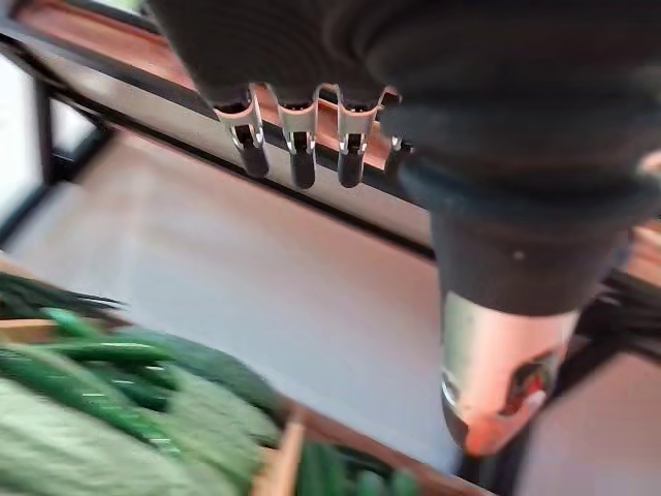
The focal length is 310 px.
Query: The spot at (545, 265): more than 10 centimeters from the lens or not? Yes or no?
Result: No
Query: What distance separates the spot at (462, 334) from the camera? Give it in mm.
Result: The depth is 100 millimeters.
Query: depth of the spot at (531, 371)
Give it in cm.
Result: Estimated at 10 centimeters.
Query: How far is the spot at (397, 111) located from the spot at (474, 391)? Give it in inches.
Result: About 4 inches.
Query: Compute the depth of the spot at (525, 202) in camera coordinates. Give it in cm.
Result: Maybe 6 centimeters.
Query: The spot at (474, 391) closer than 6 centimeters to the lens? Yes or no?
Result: No
